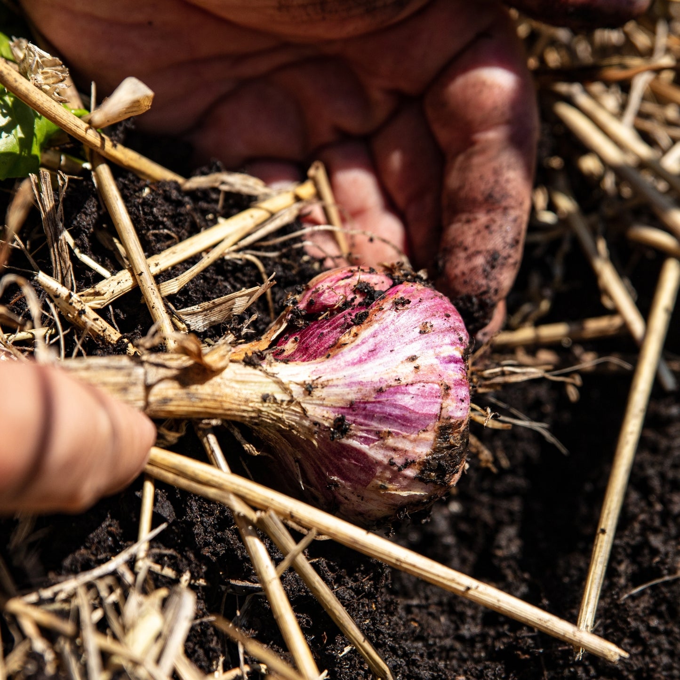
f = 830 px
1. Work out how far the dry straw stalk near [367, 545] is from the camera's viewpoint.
~183 mm
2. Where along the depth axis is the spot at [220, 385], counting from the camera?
~191 mm
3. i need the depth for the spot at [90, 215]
~214 mm
